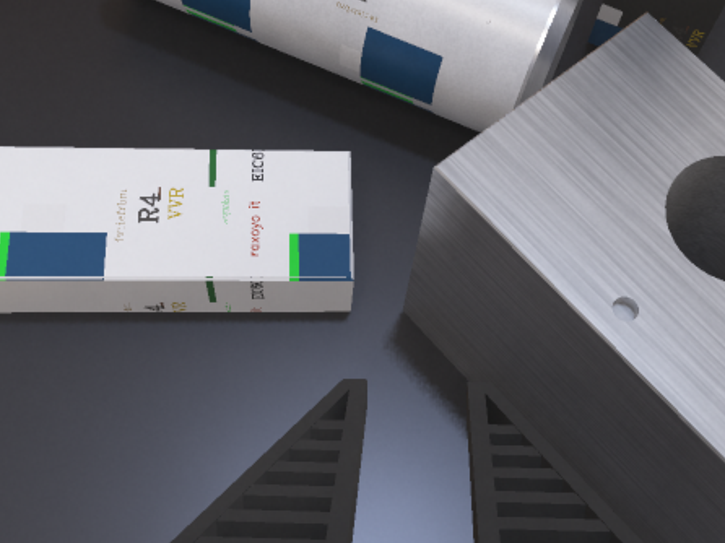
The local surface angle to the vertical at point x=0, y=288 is 1 deg.
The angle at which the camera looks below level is 64 deg.
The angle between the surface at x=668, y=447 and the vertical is 0 deg.
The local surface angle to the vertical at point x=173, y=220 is 90 deg.
